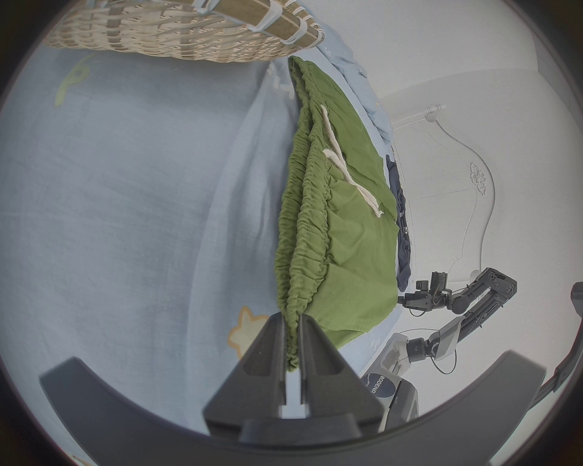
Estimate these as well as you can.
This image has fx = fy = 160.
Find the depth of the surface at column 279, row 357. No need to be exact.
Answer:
roughly 0.05 m
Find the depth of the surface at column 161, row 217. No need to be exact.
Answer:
roughly 0.06 m
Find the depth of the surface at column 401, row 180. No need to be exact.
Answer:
roughly 0.96 m
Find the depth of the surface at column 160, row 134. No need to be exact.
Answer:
roughly 0.06 m
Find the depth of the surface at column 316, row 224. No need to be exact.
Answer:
roughly 0.10 m
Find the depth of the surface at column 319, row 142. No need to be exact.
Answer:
roughly 0.13 m
